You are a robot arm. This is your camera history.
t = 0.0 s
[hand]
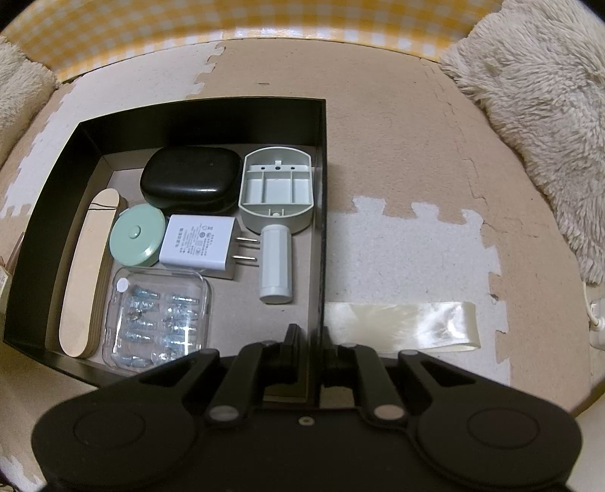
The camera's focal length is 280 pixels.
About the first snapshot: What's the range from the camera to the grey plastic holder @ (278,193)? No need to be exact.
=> 7 inches.
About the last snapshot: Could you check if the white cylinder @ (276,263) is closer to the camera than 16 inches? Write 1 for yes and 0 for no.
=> 1
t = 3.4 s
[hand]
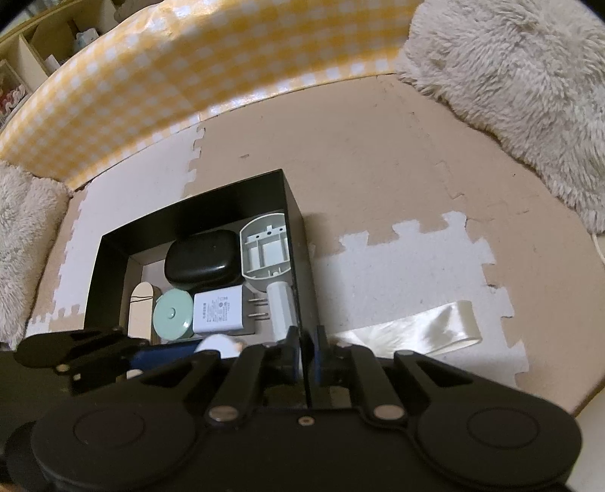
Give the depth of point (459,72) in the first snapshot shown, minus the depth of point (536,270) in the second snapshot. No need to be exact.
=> 3 inches.
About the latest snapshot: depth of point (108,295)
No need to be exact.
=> 9 inches.
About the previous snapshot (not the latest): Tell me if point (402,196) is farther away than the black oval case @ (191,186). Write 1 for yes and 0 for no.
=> 1
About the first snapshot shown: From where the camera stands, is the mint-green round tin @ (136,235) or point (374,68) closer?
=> The mint-green round tin @ (136,235).
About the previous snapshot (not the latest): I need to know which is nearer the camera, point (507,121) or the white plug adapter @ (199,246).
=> The white plug adapter @ (199,246).
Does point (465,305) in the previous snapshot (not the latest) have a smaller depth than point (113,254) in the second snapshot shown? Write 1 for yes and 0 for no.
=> 1
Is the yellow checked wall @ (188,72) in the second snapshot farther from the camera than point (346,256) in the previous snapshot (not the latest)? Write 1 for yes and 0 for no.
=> 1
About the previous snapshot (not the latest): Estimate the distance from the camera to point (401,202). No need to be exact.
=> 8 inches.
